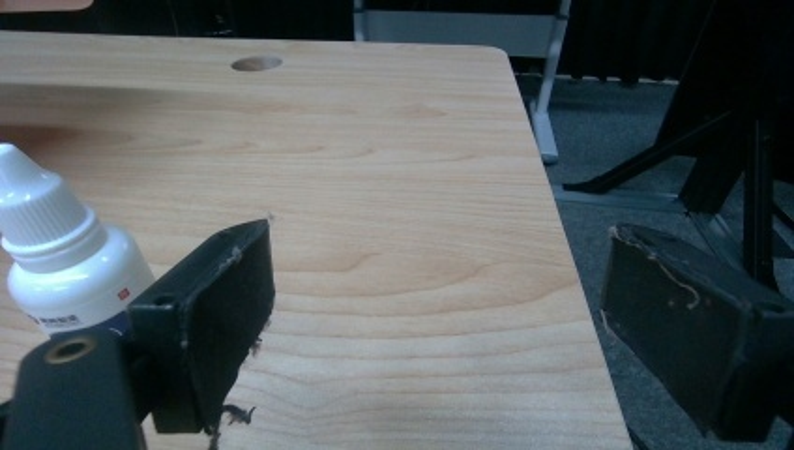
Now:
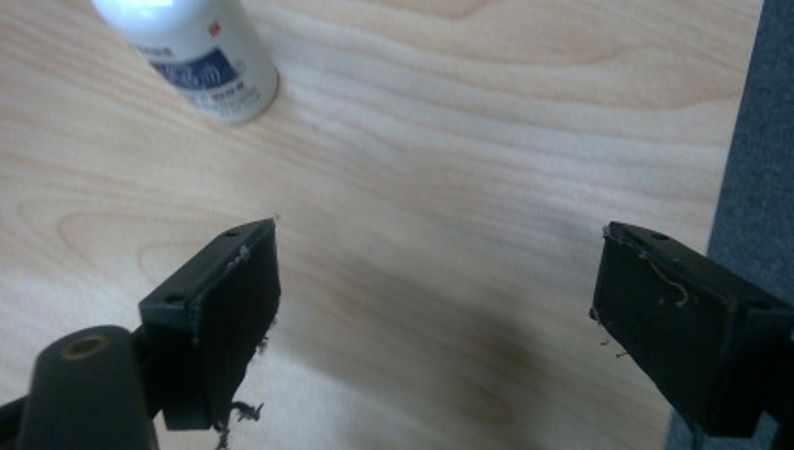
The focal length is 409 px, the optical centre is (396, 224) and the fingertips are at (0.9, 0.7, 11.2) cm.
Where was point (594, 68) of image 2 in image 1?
[463, 284]
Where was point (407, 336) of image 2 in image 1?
out of view
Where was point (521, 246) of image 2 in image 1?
out of view
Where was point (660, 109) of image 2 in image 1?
[525, 302]
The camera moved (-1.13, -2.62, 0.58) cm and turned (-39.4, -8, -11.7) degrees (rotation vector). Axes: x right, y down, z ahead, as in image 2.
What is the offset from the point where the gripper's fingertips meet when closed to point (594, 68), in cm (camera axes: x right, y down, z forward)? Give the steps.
Same point in image 1: (463, 284)
Lens distortion: small
Corrected for the turn = (463, 284) rotated by (39.4, 8, 11.7) degrees = (556, 0)
Disparity in y = 0 - 68 = -68 px
Pixels from centre = 0 - 224 = -224 px
Depth = (focal length * move down - pixels from centre * move ahead) / disparity = (409 * (-2.62) - (-224) * 0.58) / (-68) = (-1071.58 - (-129.92)) / (-68) = -941.66 / (-68) = 13.8 cm
Right of the camera = (x - centre x) * depth / focal length = (594 - 396) * 13.8 / 409 = 6.7 cm
Down from the camera = (y - centre y) * depth / focal length = (68 - 224) * 13.8 / 409 = -5.3 cm
Offset = (right, down, depth) - fingertips = (6.7, -5.3, 13.8) - (0.9, 0.7, 11.2) = (5.8, -6.0, 2.6) cm
Between the fingers? no
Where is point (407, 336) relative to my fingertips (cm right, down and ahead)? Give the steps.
Same point in image 1: out of view, so can't triangulate
Estimated depth ~ 12.4 cm
Right of the camera = (x - centre x) * depth / focal length = (407 - 396) * 12.4 / 409 = 0.3 cm
Down from the camera = (y - centre y) * depth / focal length = (336 - 224) * 12.4 / 409 = 3.4 cm
Offset = (right, down, depth) - fingertips = (0.3, 3.4, 12.4) - (0.9, 0.7, 11.2) = (-0.6, 2.7, 1.2) cm
Between the fingers? no
